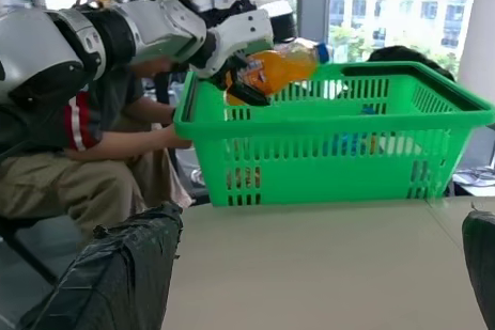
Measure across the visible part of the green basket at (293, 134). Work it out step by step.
Actual size ≈ 36.2 cm
Endpoints: (190, 139), (473, 127)
Size in pixels = √((473 − 190)² + (139 − 127)²) = 283 px
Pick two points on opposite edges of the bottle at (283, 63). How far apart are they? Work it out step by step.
Actual size ≈ 4.8 cm
Endpoints: (278, 47), (289, 82)
Size in pixels = √((289 − 278)² + (82 − 47)²) = 37 px
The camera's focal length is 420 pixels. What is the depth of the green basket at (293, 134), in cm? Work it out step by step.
Distance from the camera = focal length × actual size / size in pixels = 420 × 36.2 / 283 = 53.7 cm
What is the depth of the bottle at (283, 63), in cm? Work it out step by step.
Distance from the camera = focal length × actual size / size in pixels = 420 × 4.8 / 37 = 54.5 cm
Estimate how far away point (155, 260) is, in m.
0.09
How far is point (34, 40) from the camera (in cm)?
33.0
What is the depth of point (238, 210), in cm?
56.5
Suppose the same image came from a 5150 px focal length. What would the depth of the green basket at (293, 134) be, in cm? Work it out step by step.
Distance from the camera = focal length × actual size / size in pixels = 5150 × 36.2 / 283 = 658.8 cm
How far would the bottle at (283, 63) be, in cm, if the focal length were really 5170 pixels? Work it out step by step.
Distance from the camera = focal length × actual size / size in pixels = 5170 × 4.8 / 37 = 670.7 cm
